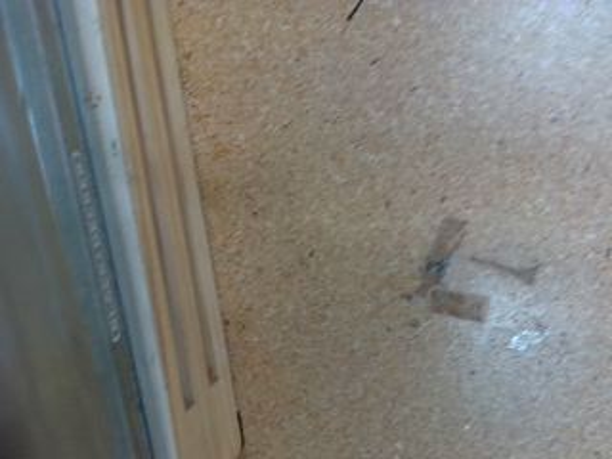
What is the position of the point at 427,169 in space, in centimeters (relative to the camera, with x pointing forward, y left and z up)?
(26.3, -5.0, 2.7)

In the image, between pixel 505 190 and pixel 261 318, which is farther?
pixel 261 318

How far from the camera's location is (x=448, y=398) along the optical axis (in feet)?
0.906

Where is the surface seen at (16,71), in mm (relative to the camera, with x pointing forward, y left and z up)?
(202, 103, 54)

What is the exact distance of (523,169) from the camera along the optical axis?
0.834 feet

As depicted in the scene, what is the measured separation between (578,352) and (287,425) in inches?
5.61

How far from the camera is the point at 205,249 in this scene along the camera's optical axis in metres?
0.288

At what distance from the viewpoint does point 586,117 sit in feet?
0.806

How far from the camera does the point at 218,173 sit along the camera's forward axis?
0.937 feet

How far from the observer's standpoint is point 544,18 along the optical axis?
244 millimetres

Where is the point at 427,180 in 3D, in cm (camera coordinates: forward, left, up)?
(26.4, -5.0, 2.2)

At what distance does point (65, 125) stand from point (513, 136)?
0.179 m

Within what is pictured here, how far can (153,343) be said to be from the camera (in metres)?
0.232

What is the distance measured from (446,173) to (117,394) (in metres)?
0.164

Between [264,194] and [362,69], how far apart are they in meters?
0.074

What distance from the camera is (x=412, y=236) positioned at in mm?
269

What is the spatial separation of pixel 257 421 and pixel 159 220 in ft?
0.397

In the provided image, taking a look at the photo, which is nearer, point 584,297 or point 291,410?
point 584,297

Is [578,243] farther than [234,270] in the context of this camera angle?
No

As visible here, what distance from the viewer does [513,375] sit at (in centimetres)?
26.8

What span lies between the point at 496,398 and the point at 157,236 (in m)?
0.169
